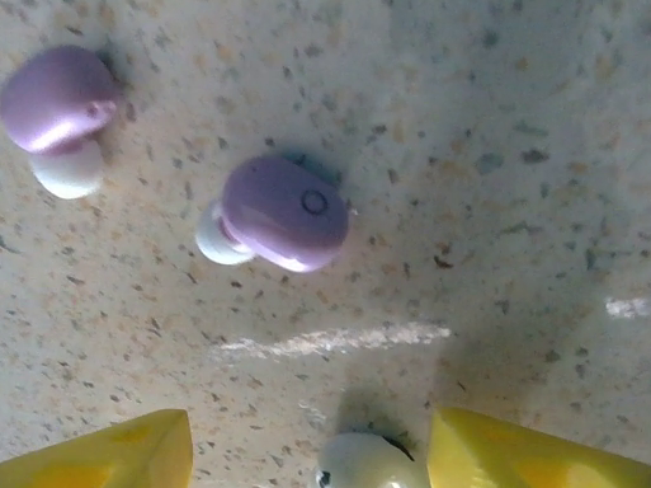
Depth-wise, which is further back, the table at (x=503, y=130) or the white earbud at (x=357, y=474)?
white earbud

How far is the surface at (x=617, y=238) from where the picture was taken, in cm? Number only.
7.8

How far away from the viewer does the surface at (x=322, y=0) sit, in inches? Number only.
2.9

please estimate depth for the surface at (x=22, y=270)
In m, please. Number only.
0.113

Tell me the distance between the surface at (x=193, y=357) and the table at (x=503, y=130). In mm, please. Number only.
78

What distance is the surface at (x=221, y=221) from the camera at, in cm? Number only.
8.5

